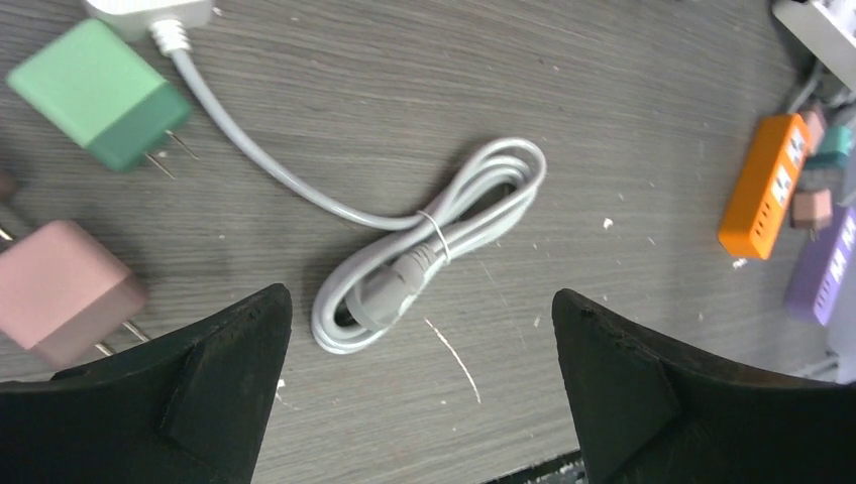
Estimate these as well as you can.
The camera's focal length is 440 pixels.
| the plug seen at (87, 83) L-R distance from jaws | Left 0.125 meters. |
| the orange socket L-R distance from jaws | Right 0.331 meters. |
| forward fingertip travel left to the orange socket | 0.220 meters. |
